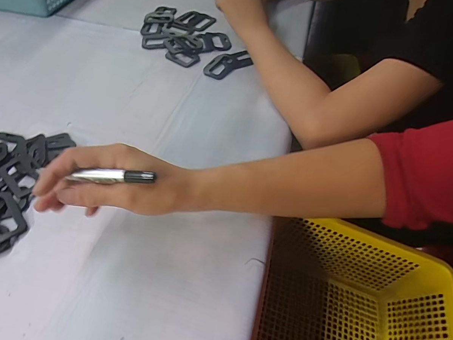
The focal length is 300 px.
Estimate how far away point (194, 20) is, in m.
0.612
